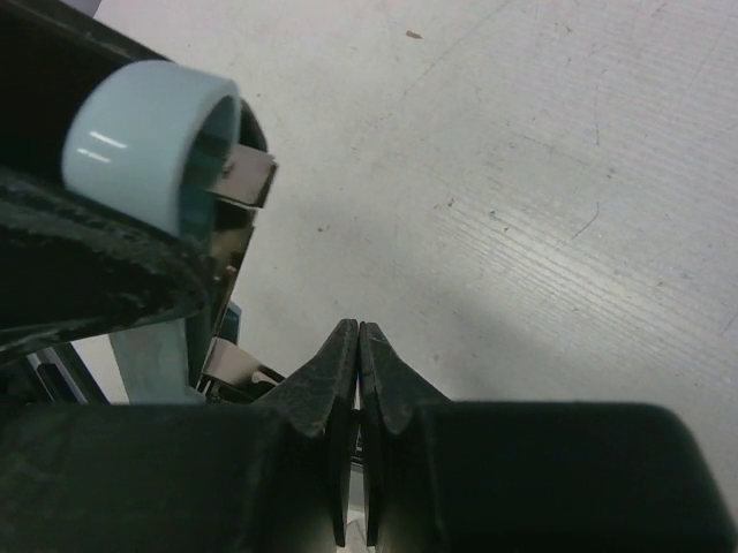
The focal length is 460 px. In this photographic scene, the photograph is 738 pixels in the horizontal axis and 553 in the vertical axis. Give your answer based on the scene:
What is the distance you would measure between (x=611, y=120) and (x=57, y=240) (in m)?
0.229

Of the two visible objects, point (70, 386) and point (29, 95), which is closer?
point (29, 95)

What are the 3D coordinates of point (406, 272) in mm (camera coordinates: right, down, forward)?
(22, -1, 251)

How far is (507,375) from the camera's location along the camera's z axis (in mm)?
216

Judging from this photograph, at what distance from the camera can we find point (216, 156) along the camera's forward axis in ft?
0.240

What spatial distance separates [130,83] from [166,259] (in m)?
0.026

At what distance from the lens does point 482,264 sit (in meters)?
0.231

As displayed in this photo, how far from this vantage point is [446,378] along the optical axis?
0.755 ft

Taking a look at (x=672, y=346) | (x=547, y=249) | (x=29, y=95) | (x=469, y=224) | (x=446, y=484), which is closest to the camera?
(x=446, y=484)

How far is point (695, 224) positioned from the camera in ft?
0.620

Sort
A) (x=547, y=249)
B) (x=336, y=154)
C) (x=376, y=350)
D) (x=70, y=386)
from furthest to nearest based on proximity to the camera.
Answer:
1. (x=70, y=386)
2. (x=336, y=154)
3. (x=547, y=249)
4. (x=376, y=350)

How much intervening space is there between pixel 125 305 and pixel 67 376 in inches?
16.23

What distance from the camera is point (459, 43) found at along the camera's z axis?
0.849 ft

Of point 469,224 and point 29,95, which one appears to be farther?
point 469,224

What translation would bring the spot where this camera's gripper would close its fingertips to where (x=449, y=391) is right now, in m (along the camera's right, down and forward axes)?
(0.044, 0.040, 0.079)

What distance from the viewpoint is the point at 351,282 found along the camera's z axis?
0.267m

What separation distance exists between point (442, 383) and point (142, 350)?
0.542ft

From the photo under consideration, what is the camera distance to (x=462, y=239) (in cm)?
23.8

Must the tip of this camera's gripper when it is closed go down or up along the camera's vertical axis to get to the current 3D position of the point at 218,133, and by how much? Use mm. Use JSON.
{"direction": "up", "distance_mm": 43}

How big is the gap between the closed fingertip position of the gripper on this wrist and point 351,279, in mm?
120

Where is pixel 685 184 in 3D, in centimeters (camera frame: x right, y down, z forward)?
(13.7, -3.9, 19.3)

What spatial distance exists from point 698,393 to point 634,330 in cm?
3.3

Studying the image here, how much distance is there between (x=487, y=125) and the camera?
24.2cm

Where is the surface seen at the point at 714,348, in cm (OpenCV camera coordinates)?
(13.9, 2.9, 17.9)

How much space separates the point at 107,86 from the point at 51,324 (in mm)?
37

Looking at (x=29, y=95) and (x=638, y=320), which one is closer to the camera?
(x=29, y=95)

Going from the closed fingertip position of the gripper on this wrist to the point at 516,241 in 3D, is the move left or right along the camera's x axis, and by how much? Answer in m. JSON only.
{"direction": "right", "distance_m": 0.077}
